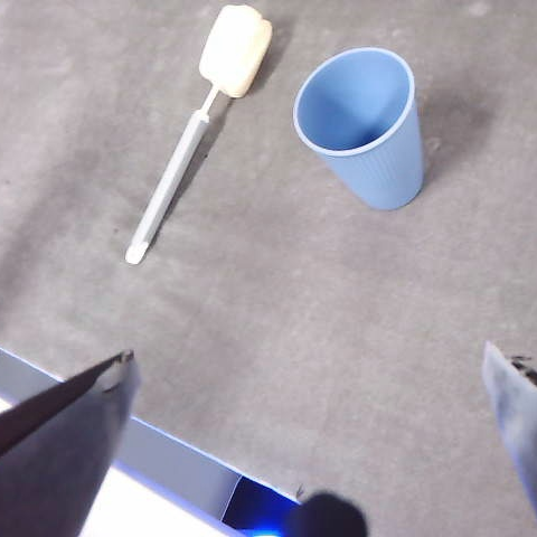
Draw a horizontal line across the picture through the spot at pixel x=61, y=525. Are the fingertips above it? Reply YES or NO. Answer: YES
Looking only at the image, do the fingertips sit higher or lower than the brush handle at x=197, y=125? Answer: Lower
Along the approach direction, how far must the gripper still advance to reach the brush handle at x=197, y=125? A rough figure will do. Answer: About 40 cm
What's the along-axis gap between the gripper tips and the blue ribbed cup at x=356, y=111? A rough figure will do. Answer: About 29 cm
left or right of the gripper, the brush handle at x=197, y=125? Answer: Left
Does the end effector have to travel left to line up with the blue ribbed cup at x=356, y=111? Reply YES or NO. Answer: NO
